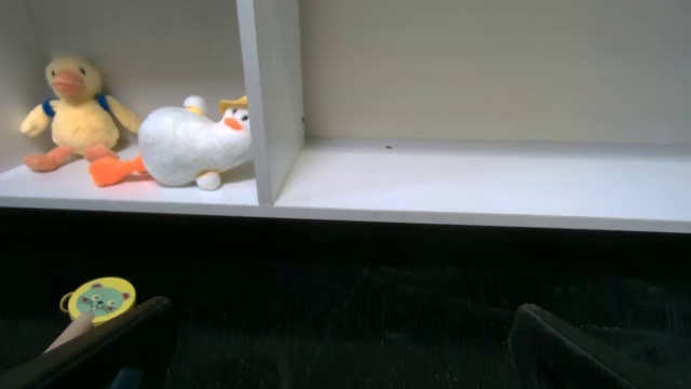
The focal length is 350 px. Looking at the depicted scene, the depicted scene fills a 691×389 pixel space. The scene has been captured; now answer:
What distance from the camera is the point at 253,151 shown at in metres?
0.30

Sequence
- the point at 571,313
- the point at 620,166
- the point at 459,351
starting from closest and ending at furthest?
1. the point at 459,351
2. the point at 571,313
3. the point at 620,166

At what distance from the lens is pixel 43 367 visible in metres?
0.06

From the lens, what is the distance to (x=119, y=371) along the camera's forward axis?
0.07 metres

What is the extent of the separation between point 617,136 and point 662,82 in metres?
0.07

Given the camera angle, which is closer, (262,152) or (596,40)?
(262,152)

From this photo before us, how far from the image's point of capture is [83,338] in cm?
7.1

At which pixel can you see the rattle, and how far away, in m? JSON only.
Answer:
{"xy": [99, 299], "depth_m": 0.307}

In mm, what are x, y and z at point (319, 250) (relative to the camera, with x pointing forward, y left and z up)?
(413, 29, -61)

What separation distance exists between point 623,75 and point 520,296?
28.2cm

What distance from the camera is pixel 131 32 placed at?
401mm

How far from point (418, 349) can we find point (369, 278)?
0.309ft

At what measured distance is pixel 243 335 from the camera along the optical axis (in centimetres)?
30.5

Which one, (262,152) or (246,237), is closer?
(262,152)

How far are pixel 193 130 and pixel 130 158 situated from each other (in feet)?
0.44

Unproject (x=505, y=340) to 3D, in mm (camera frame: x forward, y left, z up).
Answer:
(297, -137, -121)

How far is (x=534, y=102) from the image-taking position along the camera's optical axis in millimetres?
419

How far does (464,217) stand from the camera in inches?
12.05
